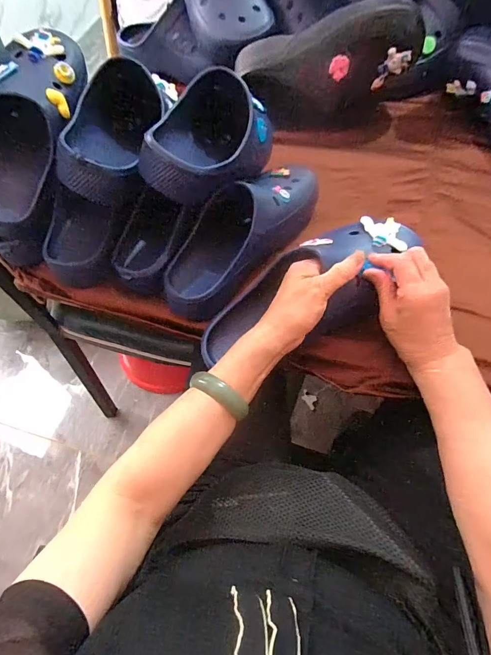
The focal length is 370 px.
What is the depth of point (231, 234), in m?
0.423
